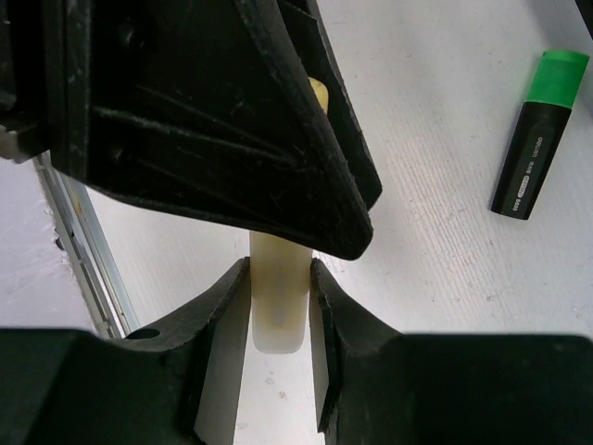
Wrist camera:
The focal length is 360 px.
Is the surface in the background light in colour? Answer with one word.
Yes
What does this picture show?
Black gripper fingers at the bottom and another black gripper-like part at the top meet at a pale, cream-coloured stick, with a green-capped marker lying on the white surface to the right.
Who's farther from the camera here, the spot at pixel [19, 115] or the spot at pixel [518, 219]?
The spot at pixel [518, 219]
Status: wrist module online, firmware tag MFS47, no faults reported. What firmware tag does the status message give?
The firmware tag is MFS47.
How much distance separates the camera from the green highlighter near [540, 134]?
22.5 cm
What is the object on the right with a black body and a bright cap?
It is a marker or highlighter pen.
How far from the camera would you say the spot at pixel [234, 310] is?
10.9 cm
